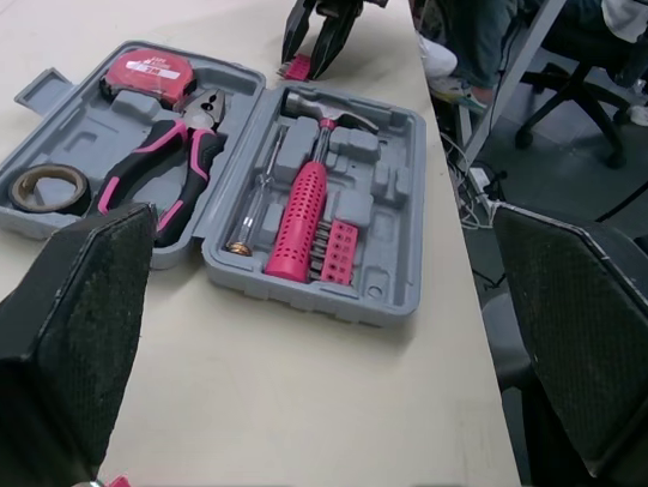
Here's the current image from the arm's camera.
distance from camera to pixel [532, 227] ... 86 mm
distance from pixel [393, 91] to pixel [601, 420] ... 398 mm
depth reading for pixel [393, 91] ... 430 mm
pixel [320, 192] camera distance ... 296 mm
